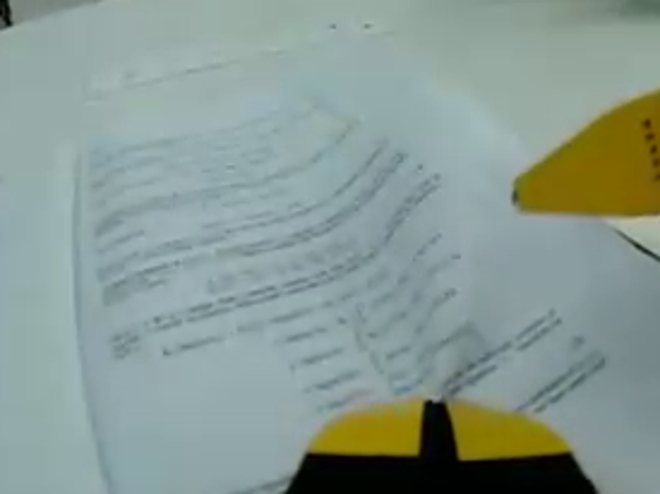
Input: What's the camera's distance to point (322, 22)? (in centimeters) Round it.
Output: 48
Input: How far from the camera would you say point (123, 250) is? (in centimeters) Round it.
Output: 19
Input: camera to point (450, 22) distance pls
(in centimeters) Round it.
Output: 45
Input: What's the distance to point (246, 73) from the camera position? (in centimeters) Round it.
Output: 37
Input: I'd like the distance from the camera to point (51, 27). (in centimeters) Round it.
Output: 65
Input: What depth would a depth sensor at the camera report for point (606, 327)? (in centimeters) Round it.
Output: 13
